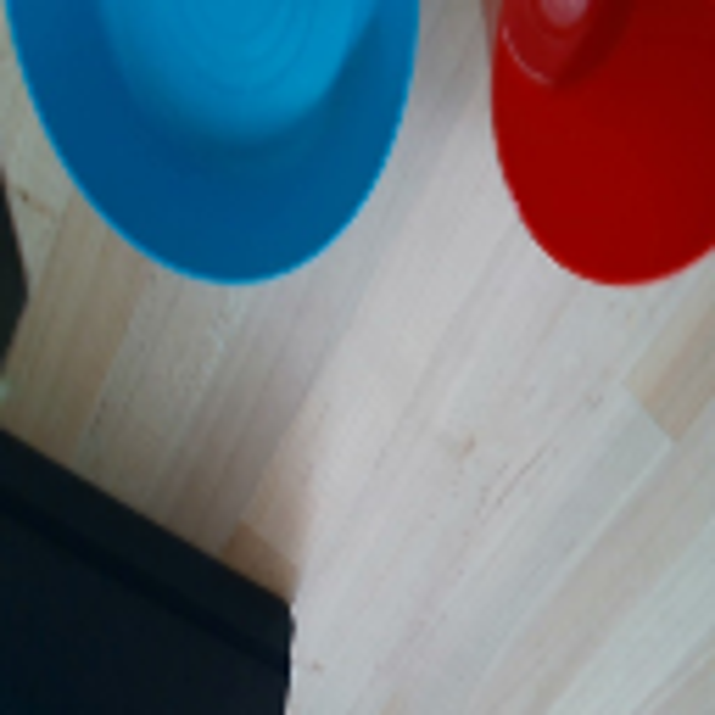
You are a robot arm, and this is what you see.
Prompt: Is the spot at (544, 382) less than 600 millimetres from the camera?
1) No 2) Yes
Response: 2

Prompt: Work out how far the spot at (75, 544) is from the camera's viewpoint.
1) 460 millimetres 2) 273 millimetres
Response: 2

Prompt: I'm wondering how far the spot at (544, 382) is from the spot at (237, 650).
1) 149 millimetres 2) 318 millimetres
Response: 1

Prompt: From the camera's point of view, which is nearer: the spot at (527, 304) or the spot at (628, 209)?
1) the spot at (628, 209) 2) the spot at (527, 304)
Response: 1

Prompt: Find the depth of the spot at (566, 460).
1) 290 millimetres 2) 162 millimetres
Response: 1

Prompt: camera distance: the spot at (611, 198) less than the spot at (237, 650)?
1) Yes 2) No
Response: 1

